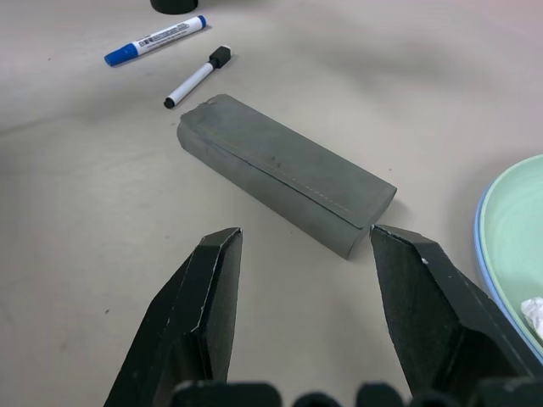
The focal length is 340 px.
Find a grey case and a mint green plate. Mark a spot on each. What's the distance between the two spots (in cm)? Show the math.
Grey case: pixel (317, 190), depth ≈ 19.6 cm
Mint green plate: pixel (512, 209), depth ≈ 21.4 cm
Offset in the image plane ≈ 12.9 cm
Depth offset = 21.4 - 19.6 = 1.8 cm
Total distance = sqrt(offset in the image plane^2 + depth offset^2) = sqrt(12.9^2 + 1.8^2) = 13.0 cm
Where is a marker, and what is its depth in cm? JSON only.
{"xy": [163, 37], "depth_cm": 30.8}
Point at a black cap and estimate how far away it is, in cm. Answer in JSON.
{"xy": [221, 55], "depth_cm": 29.5}
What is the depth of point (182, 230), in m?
0.20
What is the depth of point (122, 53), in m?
0.29
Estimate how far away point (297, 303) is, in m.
0.18
